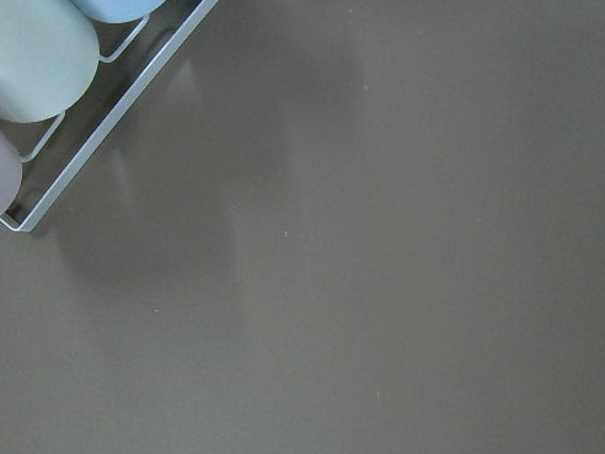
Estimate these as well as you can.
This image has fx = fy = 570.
Q1. How far does the spot at 33,191 lie from the point of view of this shot? Use a full sentence.
A1. From the lens, the spot at 33,191 is about 40.9cm away.

Q2. What's the z-distance of the spot at 572,234 from the camera? Use a full sentence.
A2. The estimated depth of the spot at 572,234 from the camera is 36.7cm.

Q3. How far from the camera would you say the spot at 540,190 is? Use a full sentence.
A3. From the viewpoint of this photo, the spot at 540,190 is 37.1cm away.

